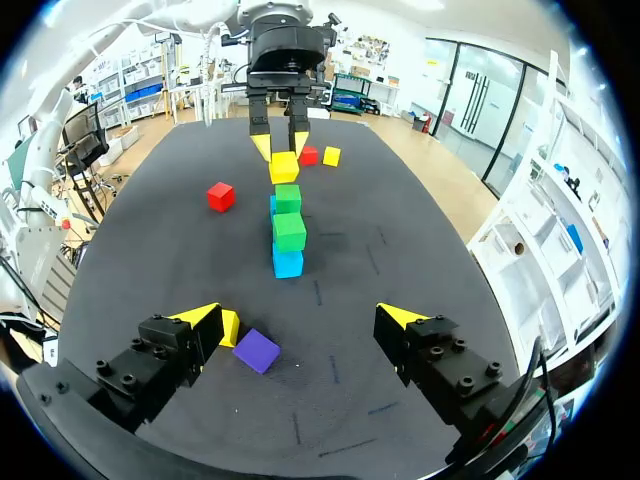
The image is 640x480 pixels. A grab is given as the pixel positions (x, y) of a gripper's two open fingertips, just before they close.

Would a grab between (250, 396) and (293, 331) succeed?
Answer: Yes

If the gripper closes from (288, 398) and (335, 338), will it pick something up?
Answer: No

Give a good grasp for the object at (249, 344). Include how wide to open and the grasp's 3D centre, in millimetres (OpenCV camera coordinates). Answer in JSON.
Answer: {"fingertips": [[240, 388], [277, 322]], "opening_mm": 78, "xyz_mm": [-44, 114, 171]}

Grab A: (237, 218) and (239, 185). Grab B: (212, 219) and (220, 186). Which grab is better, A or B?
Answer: B

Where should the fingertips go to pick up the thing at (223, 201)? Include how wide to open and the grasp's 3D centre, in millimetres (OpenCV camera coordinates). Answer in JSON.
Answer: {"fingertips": [[205, 198], [230, 211]], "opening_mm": 56, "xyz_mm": [-136, -43, 301]}

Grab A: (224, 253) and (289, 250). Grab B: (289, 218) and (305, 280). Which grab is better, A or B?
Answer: B

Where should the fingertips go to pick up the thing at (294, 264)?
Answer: [[262, 250], [311, 246]]

